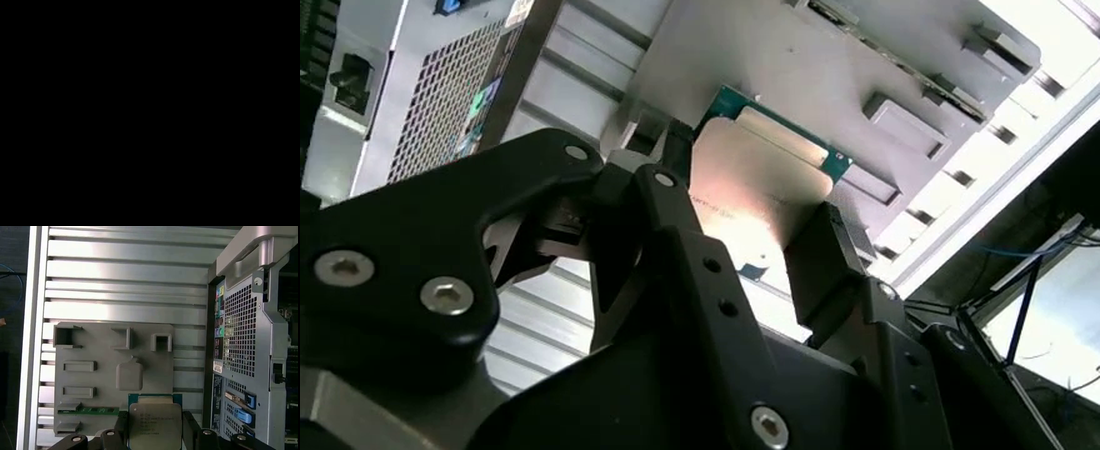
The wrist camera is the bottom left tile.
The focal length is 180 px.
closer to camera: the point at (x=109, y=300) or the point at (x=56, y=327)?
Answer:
the point at (x=56, y=327)
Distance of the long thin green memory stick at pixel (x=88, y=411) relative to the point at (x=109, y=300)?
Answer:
around 8.0 inches
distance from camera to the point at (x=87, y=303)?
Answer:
around 13.7 inches
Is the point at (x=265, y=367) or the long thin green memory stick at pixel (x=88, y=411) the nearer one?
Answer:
the point at (x=265, y=367)
